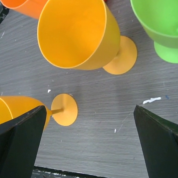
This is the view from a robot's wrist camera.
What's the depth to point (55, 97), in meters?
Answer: Depth: 0.373 meters.
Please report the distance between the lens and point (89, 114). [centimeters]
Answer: The camera is 33.3 centimeters from point (89, 114).
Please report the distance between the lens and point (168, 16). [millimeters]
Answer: Around 194 millimeters.
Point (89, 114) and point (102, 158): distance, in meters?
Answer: Around 0.095 meters, point to point.
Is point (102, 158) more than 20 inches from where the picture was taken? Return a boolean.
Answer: False
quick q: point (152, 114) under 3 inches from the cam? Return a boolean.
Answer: False
